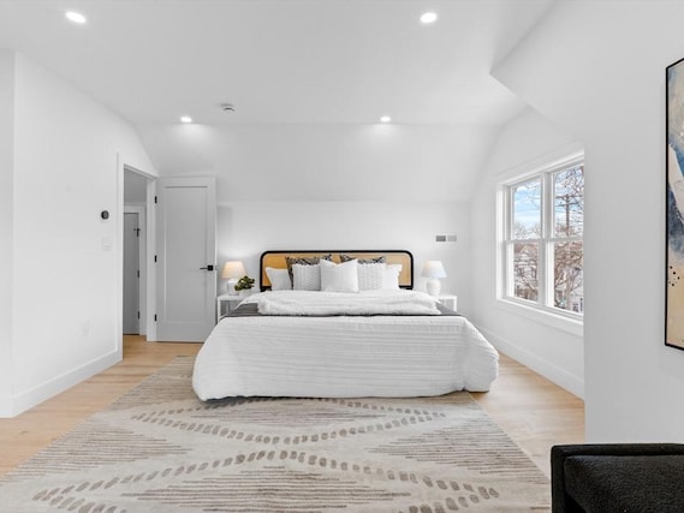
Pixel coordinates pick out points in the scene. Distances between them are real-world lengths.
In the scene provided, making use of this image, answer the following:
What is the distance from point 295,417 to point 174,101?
10.1ft

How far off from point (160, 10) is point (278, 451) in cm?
264

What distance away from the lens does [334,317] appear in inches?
132

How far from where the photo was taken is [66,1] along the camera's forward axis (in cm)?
230

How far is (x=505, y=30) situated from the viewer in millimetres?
2626

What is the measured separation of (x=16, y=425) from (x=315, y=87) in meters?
3.34

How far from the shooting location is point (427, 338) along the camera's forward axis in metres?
3.21

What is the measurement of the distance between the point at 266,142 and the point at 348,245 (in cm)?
174

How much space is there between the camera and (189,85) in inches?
139

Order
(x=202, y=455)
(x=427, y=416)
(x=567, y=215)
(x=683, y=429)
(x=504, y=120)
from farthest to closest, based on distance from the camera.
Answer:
(x=504, y=120) > (x=567, y=215) > (x=427, y=416) > (x=202, y=455) > (x=683, y=429)

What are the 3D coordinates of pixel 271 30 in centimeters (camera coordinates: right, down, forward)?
(-45, -144, 262)

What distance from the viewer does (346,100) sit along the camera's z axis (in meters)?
3.89

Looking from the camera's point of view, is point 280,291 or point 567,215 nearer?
point 567,215

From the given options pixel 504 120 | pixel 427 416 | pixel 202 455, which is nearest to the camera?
pixel 202 455

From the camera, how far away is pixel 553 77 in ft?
8.09

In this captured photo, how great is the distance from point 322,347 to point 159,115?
3.06m

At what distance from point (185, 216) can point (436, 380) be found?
371cm

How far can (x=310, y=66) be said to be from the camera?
10.3 feet

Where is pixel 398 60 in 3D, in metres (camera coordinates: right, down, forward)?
(0.42, -1.45, 3.05)

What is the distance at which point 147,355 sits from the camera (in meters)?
4.53

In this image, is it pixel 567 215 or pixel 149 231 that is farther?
pixel 149 231

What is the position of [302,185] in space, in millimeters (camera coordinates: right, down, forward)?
(-531, -944, 5479)

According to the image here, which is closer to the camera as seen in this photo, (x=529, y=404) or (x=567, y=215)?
(x=529, y=404)
